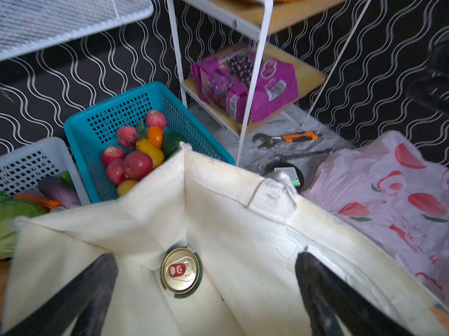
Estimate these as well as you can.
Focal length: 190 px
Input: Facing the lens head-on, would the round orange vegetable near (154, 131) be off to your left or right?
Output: Right
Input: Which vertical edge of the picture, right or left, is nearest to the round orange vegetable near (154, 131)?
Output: Left
